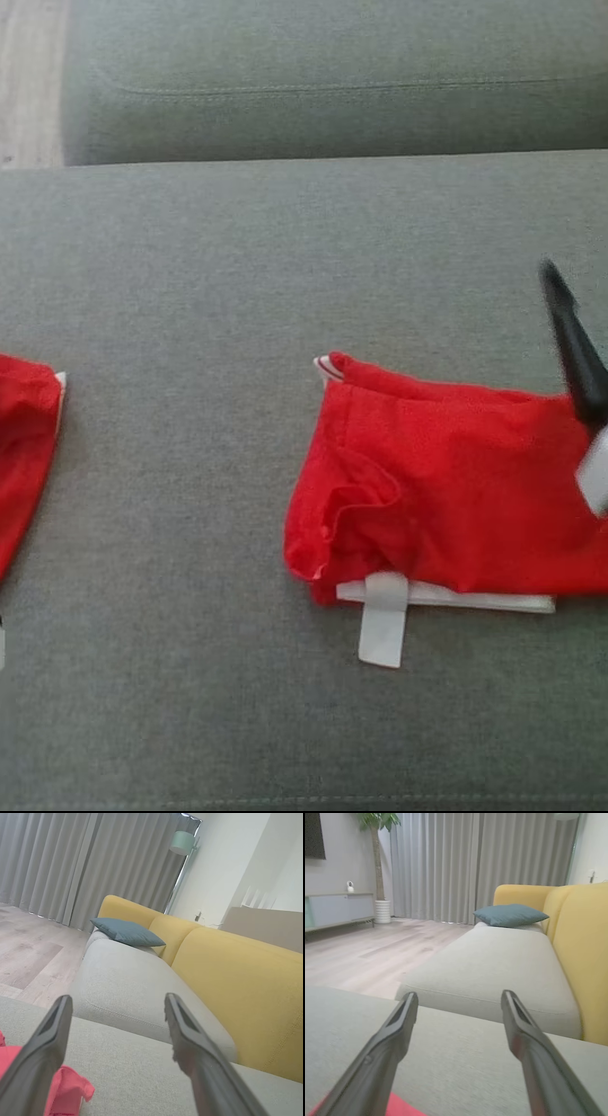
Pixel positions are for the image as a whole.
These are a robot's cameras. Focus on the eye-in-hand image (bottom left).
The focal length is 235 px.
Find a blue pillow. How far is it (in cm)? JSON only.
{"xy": [126, 932], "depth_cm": 174.2}
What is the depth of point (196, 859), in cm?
298.5
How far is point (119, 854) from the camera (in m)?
3.413
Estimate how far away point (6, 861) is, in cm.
336.5
